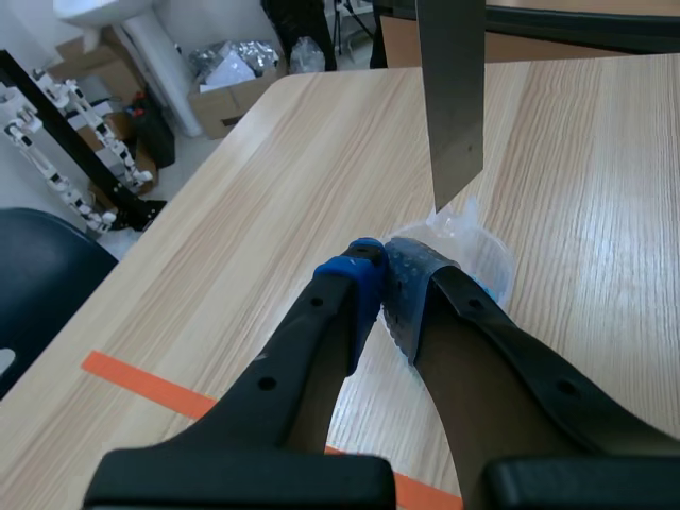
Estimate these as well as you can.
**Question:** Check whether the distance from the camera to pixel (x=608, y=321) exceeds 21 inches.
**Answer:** no

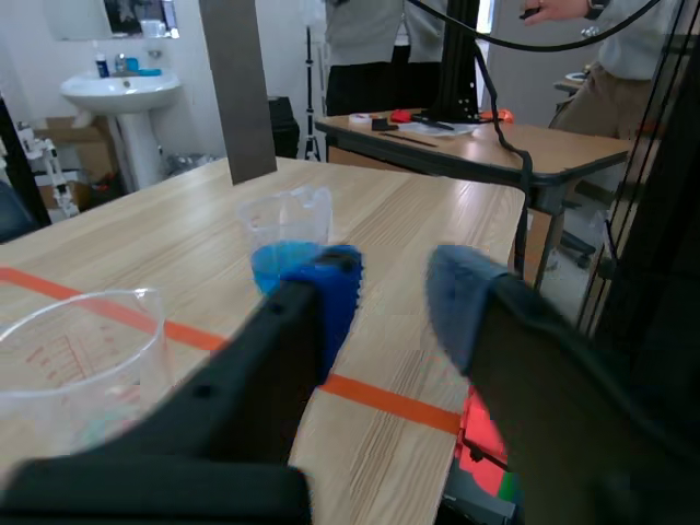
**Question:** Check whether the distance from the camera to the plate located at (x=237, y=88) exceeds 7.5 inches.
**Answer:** yes

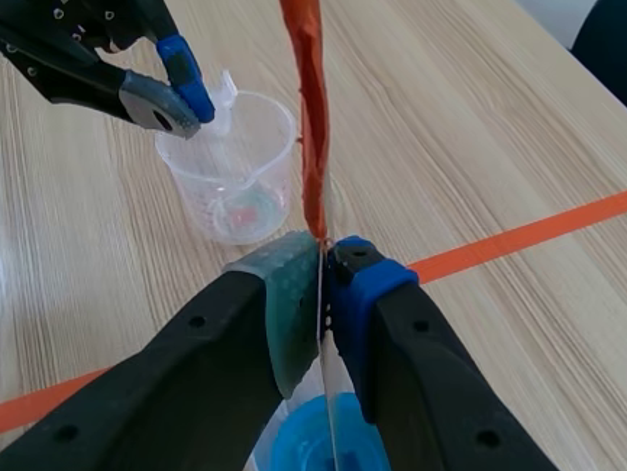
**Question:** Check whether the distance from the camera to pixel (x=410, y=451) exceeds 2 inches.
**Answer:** yes

